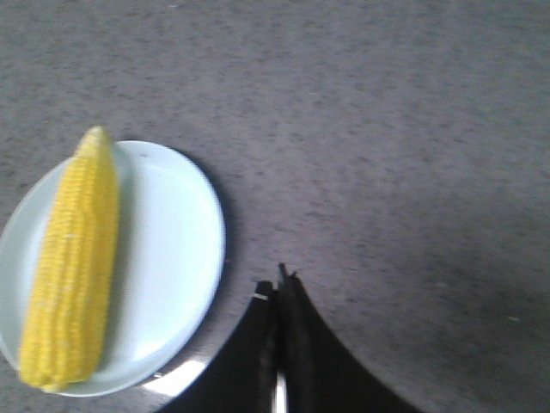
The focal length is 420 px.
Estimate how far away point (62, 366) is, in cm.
26.5
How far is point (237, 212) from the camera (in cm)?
32.0
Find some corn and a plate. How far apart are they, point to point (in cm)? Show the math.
Corn: at (64, 329), depth ≈ 26.8 cm
Plate: at (168, 264), depth ≈ 31.5 cm
Difference in the image plane ≈ 6.3 cm
Depth difference = 31.5 - 26.8 = 4.7 cm
Distance = sqrt(difference in the image plane^2 + depth difference^2) = sqrt(6.3^2 + 4.7^2) = 7.9 cm
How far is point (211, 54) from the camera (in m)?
0.37
